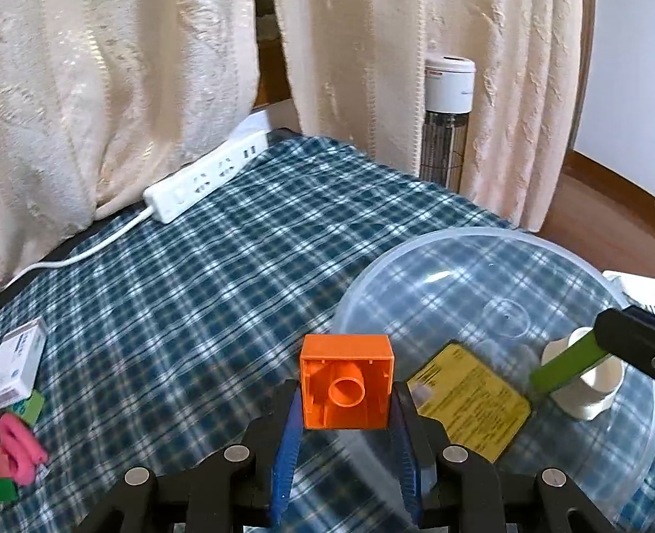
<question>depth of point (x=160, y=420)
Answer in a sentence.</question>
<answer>I'd estimate 18.7 centimetres.</answer>
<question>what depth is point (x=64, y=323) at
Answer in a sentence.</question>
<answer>I'd say 26.8 centimetres.</answer>
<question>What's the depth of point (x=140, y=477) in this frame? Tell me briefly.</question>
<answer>6.0 centimetres, roughly.</answer>
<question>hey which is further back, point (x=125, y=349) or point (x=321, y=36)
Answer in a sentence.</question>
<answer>It would be point (x=321, y=36).</answer>
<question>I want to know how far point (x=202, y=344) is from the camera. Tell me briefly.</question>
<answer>23.2 centimetres, roughly.</answer>
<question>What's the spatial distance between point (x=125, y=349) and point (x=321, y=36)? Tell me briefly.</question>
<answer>Looks like 51.2 centimetres.</answer>
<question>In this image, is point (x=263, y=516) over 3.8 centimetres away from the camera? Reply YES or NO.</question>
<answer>YES</answer>
